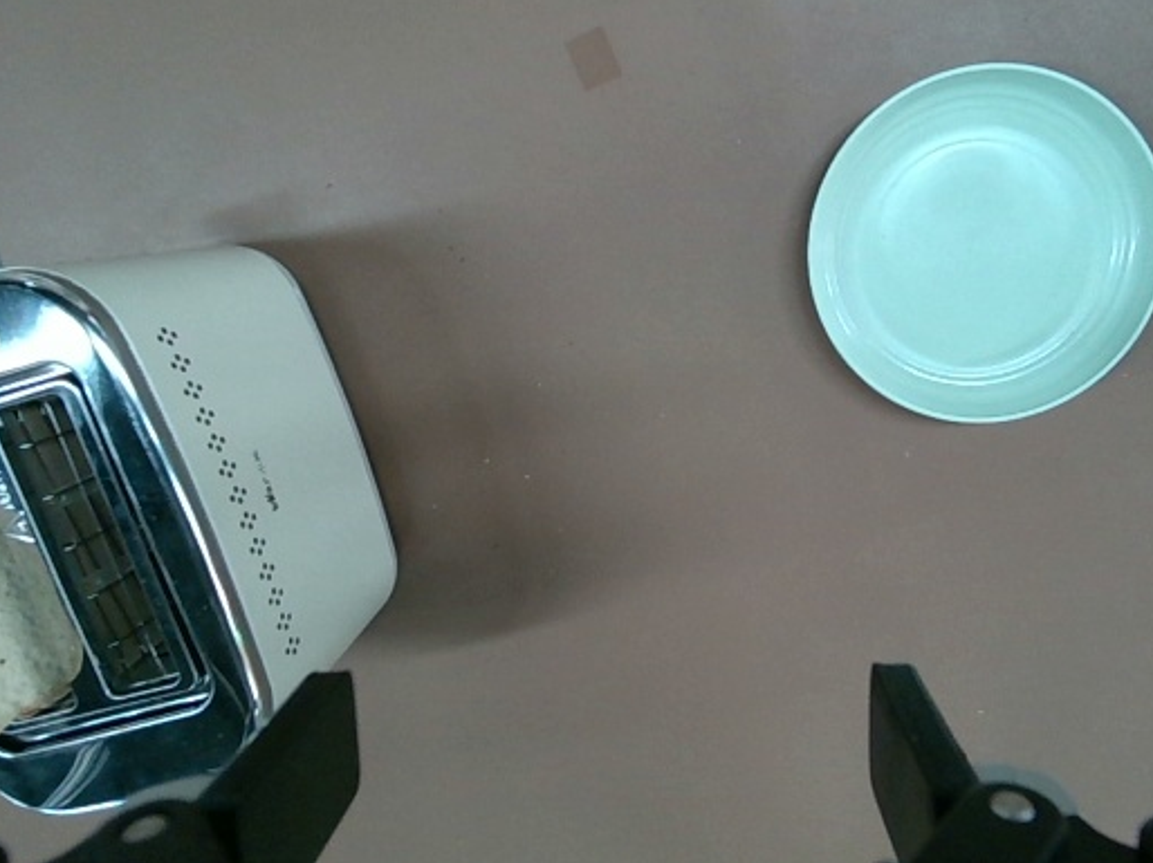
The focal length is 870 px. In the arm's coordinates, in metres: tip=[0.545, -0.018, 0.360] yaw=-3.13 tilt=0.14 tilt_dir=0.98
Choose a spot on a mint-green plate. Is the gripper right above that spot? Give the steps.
Mint-green plate: pixel (988, 254)
Going straight down, the gripper lands at: (703, 339)
Gap right in the picture ≈ 0.165 m
Gap up in the picture ≈ 0.049 m
Picture right, in the arm's axes = (cos(yaw), sin(yaw)) = (cos(-3.13), sin(-3.13)) = (-1.000, -0.012)
Picture up, in the arm's axes = (-sin(yaw), cos(yaw)) = (0.012, -1.000)
Move = gap right × picture right + gap up × picture up = 0.165 × (-1.000, -0.012) + 0.049 × (0.012, -1.000) = (-0.164, -0.051) m
Target = tip + move = (0.545, -0.018) + (-0.164, -0.051) = (0.381, -0.069) m
Distance to move = √((-0.164)² + (-0.051)²) = 0.172 m
Lined up (within 0.02 m)? 0.172 ≥ 0.02, so no
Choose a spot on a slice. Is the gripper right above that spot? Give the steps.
Slice: pixel (16, 651)
Going straight down, the gripper lands at: (703, 339)
Gap right in the picture ≈ -0.296 m
Gap up in the picture ≈ -0.102 m
Picture right, in the arm's axes = (cos(yaw), sin(yaw)) = (cos(-3.13), sin(-3.13)) = (-1.000, -0.012)
Picture up, in the arm's axes = (-sin(yaw), cos(yaw)) = (0.012, -1.000)
Move = gap right × picture right + gap up × picture up = -0.296 × (-1.000, -0.012) + (-0.102) × (0.012, -1.000) = (0.295, 0.106) m
Target = tip + move = (0.545, -0.018) + (0.295, 0.106) = (0.840, 0.088) m
Distance to move = √(0.295² + 0.106²) = 0.313 m
Lined up (within 0.02 m)? 0.313 ≥ 0.02, so no
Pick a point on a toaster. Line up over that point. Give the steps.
Toaster: pixel (151, 411)
Going straight down, the gripper lands at: (703, 339)
Gap right in the picture ≈ -0.227 m
Gap up in the picture ≈ 0.004 m
Picture right, in the arm's axes = (cos(yaw), sin(yaw)) = (cos(-3.13), sin(-3.13)) = (-1.000, -0.012)
Picture up, in the arm's axes = (-sin(yaw), cos(yaw)) = (0.012, -1.000)
Move = gap right × picture right + gap up × picture up = -0.227 × (-1.000, -0.012) + 0.004 × (0.012, -1.000) = (0.227, -0.001) m
Target = tip + move = (0.545, -0.018) + (0.227, -0.001) = (0.772, -0.019) m
Distance to move = √(0.227² + (-0.001)²) = 0.227 m
Already lined up (within 0.02 m)? 0.227 ≥ 0.02, so no
